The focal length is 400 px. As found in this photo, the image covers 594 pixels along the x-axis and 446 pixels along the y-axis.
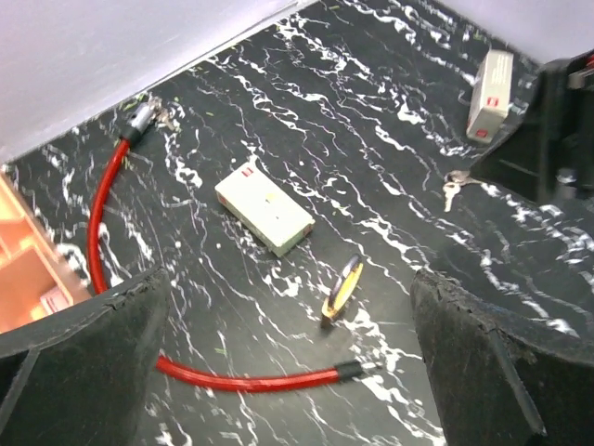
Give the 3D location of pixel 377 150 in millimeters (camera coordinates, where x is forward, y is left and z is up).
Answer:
(542, -108, 98)

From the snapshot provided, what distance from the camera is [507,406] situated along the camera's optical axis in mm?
80

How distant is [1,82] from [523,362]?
0.621m

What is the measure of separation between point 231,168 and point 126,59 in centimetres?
23.7

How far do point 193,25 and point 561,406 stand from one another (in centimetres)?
67.9

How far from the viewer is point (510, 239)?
47.6 cm

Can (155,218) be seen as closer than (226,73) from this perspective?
Yes

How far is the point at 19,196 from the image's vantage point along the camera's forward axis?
0.507 m

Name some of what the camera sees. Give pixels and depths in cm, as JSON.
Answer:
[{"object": "key", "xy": [456, 186], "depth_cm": 51.3}]

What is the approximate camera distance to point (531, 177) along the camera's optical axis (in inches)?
12.15

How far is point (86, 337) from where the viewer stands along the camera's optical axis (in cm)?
8.8

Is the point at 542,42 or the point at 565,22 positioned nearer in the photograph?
the point at 565,22

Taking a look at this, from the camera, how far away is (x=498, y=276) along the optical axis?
0.453 meters

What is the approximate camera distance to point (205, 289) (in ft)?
1.477

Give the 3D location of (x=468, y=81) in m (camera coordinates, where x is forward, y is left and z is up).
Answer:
(0.605, -0.259, 0.214)

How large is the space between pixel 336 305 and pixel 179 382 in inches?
7.01

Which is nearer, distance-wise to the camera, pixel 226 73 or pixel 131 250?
pixel 131 250

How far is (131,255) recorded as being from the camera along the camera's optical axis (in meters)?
0.471
